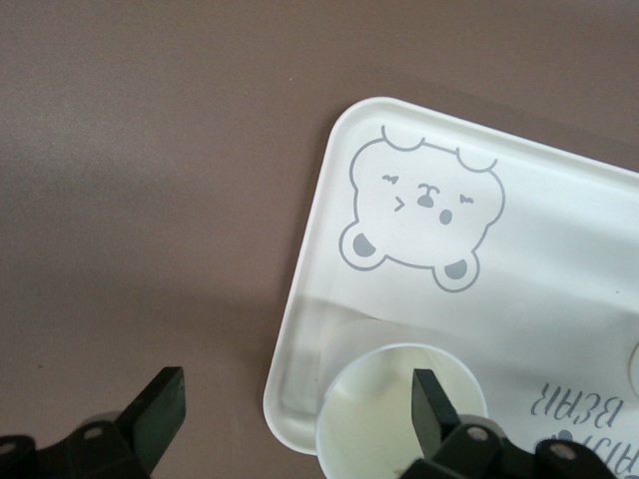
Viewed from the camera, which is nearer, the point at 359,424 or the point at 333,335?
the point at 359,424

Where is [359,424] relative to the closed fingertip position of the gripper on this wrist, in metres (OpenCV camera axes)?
(0.032, 0.041, 0.056)

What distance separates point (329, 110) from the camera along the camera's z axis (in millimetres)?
238

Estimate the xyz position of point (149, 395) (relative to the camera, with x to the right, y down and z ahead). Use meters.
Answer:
(-0.058, 0.051, 0.129)

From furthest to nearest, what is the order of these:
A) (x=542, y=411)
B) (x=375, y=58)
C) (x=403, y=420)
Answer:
1. (x=542, y=411)
2. (x=375, y=58)
3. (x=403, y=420)

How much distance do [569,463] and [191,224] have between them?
0.209m

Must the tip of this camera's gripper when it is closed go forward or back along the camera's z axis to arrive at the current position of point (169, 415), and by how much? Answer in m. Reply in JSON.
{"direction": "back", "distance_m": 0.027}

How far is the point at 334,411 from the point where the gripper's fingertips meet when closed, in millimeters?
67

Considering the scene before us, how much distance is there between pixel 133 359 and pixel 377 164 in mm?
193

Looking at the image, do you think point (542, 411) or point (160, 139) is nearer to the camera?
point (160, 139)

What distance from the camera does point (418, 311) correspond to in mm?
249

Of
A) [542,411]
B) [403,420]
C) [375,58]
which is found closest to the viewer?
[403,420]

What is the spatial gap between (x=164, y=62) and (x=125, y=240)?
109mm

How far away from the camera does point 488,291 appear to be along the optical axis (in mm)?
253

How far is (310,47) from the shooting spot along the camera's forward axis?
0.235 m

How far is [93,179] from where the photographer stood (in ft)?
0.746

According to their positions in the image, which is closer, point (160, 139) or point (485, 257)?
point (160, 139)

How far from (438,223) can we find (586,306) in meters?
0.120

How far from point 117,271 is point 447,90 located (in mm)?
233

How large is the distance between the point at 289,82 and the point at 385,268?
0.130 m

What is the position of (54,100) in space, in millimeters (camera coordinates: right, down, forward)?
(-156, -83, 223)

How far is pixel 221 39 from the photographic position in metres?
0.230

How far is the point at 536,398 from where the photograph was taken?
26.1 cm

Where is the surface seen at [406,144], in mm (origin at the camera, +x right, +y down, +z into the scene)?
(52, -62, 241)

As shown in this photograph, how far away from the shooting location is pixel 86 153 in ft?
0.742

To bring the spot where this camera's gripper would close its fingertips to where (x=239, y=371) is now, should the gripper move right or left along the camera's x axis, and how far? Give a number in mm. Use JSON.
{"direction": "left", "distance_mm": 42}

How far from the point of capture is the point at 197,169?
0.763 feet
